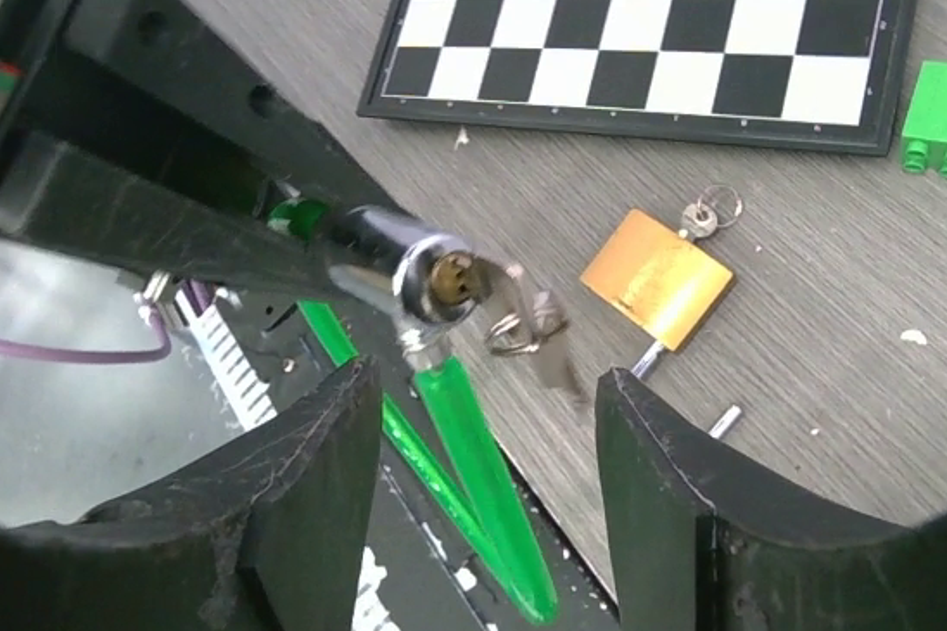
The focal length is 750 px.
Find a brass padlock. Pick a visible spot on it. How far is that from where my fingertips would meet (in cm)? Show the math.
Where the fingertips would meet: pixel (486, 377), depth ≈ 14.9 cm
Brass padlock: pixel (652, 274), depth ≈ 38.3 cm
Forward = object depth - fingertip depth = 38.3 - 14.9 = 23.4 cm
Right of the fingertips ≈ 8.0 cm
Down from the fingertips ≈ -2.7 cm
Straight-line distance = sqrt(forward^2 + right^2 + down^2) = sqrt(23.4^2 + 8.0^2 + (-2.7)^2) = 24.9 cm
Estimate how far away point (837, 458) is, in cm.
34.3
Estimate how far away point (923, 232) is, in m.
0.35
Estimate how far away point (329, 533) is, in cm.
10.2
